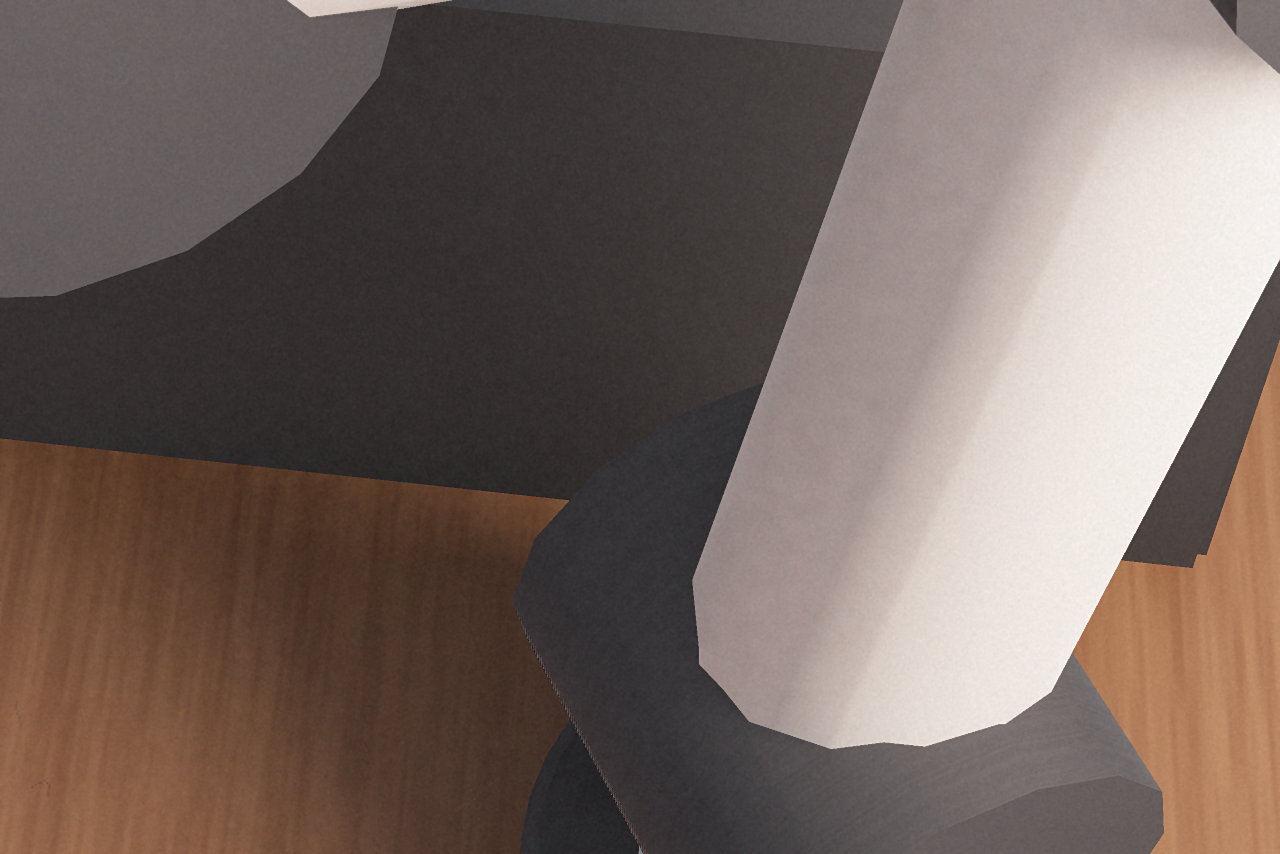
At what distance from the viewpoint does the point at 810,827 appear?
0.65 meters

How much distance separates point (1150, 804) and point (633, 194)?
0.18 metres

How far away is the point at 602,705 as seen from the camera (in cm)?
69.4

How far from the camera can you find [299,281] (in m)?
0.79

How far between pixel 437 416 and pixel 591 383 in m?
0.04

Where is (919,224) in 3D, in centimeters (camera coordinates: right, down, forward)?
(4.7, -3.4, 55.7)

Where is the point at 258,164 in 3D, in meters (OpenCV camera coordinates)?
(-0.060, -0.042, 0.528)

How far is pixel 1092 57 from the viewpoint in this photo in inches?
20.17

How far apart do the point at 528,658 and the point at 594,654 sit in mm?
139

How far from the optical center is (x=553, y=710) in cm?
82.2

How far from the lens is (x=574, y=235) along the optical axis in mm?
766

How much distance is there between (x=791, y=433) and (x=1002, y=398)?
0.06 metres

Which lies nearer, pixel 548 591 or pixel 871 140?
pixel 871 140

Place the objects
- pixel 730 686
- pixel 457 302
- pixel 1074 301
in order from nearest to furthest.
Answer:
pixel 1074 301 < pixel 730 686 < pixel 457 302

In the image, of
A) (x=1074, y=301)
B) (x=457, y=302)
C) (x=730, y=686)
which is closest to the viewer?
(x=1074, y=301)

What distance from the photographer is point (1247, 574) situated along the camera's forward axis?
2.800 ft

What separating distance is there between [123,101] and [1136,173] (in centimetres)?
15.8

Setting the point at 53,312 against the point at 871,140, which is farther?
the point at 53,312

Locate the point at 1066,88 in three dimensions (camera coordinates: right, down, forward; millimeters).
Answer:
(66, -53, 519)

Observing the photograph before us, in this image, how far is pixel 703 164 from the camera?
741 mm

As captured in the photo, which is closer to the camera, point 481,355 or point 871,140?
point 871,140

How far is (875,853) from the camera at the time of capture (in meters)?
0.64

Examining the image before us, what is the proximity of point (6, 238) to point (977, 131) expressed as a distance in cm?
15.4
